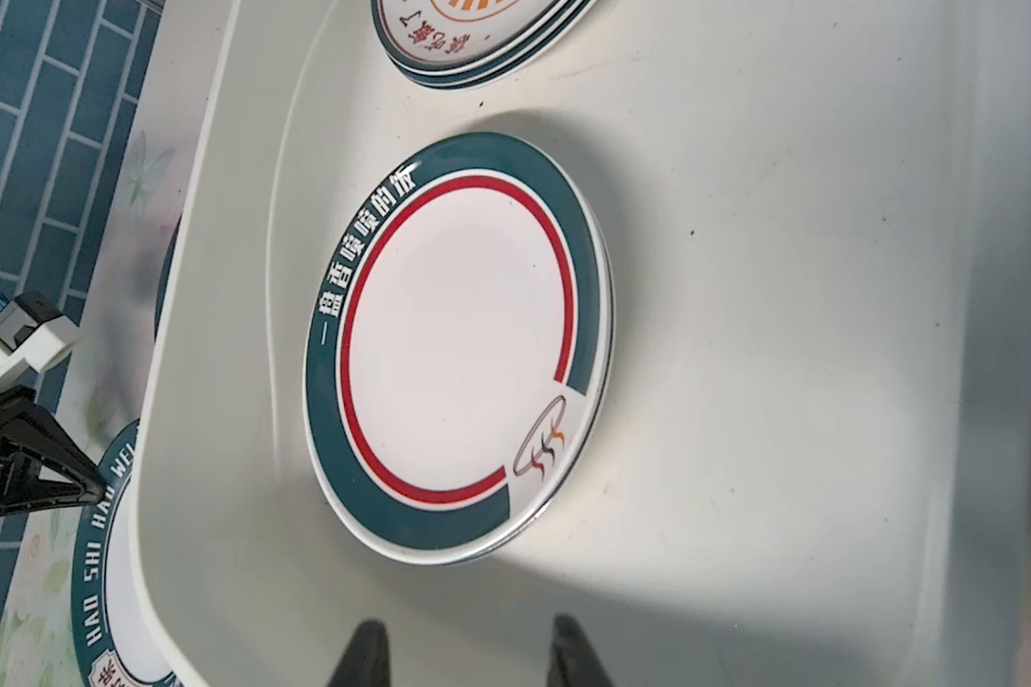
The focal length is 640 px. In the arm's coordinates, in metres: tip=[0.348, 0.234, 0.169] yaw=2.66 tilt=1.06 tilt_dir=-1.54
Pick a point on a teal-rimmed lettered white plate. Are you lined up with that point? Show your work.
Teal-rimmed lettered white plate: pixel (463, 299)
Spot straight below the gripper: (763, 604)
Gap right in the image ≈ -0.105 m
Gap up in the image ≈ 0.117 m
Image right, in the arm's axes = (cos(yaw), sin(yaw)) = (cos(2.66), sin(2.66)) = (-0.886, 0.463)
Image up, in the arm's axes = (-sin(yaw), cos(yaw)) = (-0.463, -0.886)
Move = gap right · image right + gap up · image up = -0.105 · (-0.886, 0.463) + 0.117 · (-0.463, -0.886) = (0.039, -0.152) m
New position = tip + move = (0.348, 0.234) + (0.039, -0.152) = (0.387, 0.082) m
Length of the move = √(0.039² + (-0.152)²) = 0.157 m
Lined up (within 0.02 m)? 0.157 ≥ 0.02, so no
